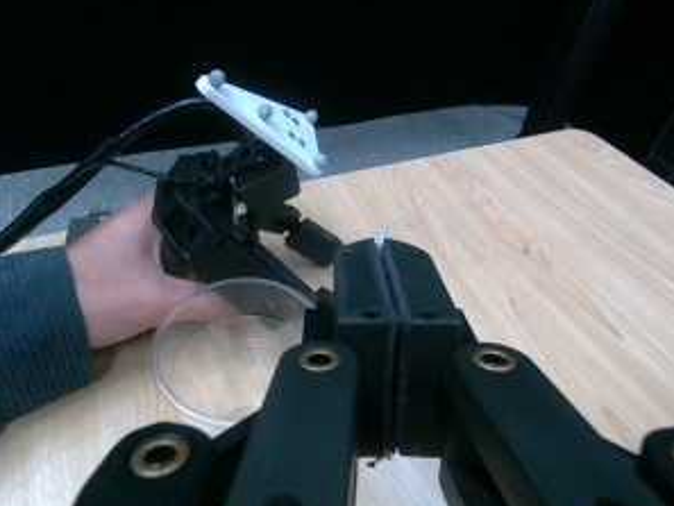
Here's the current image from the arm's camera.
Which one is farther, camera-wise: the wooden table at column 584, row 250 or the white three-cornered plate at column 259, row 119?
the wooden table
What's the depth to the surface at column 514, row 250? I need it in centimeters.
39.2 cm
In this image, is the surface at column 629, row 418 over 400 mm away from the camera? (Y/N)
N
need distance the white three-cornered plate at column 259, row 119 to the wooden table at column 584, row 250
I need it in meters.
0.300 m
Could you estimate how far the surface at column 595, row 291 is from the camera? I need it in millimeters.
365 mm
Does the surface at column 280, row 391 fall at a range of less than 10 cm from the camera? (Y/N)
Y
